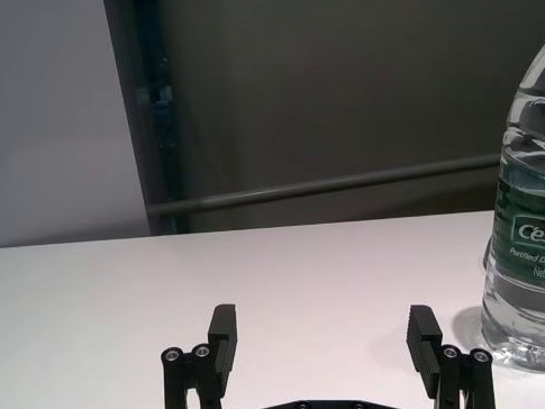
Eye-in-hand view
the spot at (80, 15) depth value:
43.9 cm
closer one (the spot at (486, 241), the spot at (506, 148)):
The spot at (506, 148)
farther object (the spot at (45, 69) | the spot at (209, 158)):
The spot at (209, 158)
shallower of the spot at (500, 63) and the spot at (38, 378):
The spot at (38, 378)
